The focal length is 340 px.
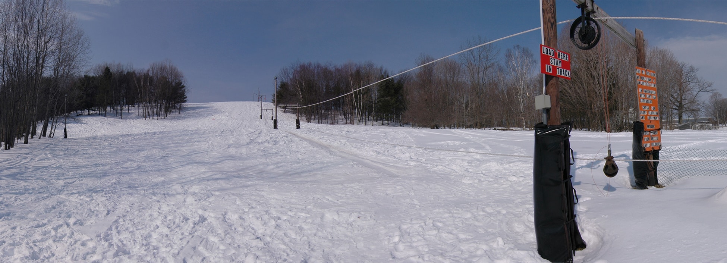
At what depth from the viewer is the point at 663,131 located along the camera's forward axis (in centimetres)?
1923

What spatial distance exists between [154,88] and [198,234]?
2331 inches

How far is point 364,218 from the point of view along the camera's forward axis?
17.4 feet

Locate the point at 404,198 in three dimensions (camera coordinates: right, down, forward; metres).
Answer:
(0.79, 1.30, 6.50)

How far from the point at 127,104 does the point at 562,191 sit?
78148mm

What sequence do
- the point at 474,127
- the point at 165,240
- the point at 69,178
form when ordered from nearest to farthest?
the point at 165,240 → the point at 69,178 → the point at 474,127

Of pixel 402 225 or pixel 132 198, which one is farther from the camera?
pixel 132 198

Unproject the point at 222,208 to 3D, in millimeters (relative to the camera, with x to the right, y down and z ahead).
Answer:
(-2307, 1265, 5504)

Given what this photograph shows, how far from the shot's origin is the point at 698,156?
30.7 feet

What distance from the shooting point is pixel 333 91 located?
55250mm

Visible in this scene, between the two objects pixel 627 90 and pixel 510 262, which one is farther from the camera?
pixel 627 90

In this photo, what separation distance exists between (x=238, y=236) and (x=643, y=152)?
756 cm

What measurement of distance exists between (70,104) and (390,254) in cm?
5868

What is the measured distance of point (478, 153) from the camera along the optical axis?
10930mm

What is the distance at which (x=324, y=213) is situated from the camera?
5465mm

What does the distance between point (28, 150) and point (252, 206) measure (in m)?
13.1

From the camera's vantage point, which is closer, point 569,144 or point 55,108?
point 569,144

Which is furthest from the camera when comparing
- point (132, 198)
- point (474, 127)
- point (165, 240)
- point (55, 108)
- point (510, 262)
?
point (474, 127)

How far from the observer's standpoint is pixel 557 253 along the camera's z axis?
3.57m

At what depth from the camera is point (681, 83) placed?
33219mm

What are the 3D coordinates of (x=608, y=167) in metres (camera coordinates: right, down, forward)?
(4.21, 0.61, 5.77)

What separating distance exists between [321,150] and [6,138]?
1249 cm

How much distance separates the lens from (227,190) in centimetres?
675
